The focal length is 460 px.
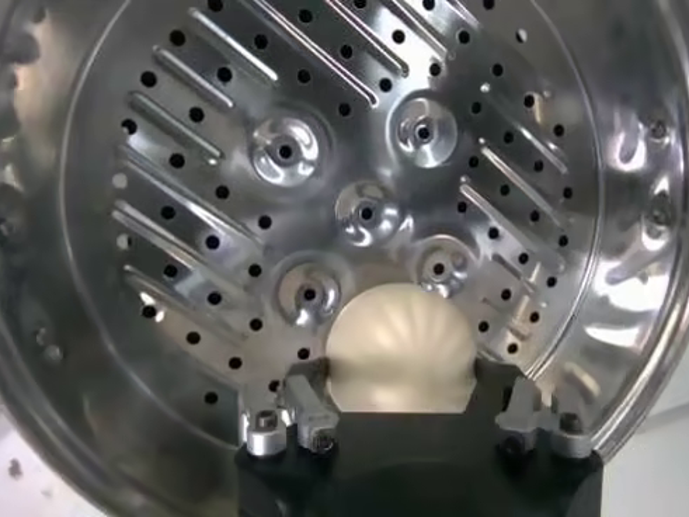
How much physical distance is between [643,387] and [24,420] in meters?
0.25

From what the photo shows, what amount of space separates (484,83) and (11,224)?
220 millimetres

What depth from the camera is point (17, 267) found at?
0.18 meters

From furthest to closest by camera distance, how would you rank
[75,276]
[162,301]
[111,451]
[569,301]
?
[569,301], [162,301], [75,276], [111,451]

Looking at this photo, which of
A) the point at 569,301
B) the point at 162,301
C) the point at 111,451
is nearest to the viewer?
the point at 111,451

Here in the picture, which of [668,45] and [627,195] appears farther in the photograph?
[627,195]

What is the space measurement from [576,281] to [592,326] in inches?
1.18

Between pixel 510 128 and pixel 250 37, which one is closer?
pixel 250 37

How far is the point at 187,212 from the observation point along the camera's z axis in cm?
22.4

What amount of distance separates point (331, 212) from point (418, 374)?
92mm

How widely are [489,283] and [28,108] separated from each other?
223 millimetres

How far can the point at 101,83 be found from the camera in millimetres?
204

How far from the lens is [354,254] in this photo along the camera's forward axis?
23.9 cm

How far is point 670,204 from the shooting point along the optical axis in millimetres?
211

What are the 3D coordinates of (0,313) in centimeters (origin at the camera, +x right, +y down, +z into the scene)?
(-11.3, 1.8, 16.0)

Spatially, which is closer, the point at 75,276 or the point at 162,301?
the point at 75,276

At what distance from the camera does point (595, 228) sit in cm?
25.7

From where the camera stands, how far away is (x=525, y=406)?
0.531 feet

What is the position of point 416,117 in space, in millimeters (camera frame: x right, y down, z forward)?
(37, -72, 233)

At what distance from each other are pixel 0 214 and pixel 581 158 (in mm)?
271

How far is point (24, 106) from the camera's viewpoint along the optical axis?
0.575 ft

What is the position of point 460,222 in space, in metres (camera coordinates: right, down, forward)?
(0.064, -0.019, 0.246)

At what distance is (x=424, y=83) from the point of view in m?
0.23
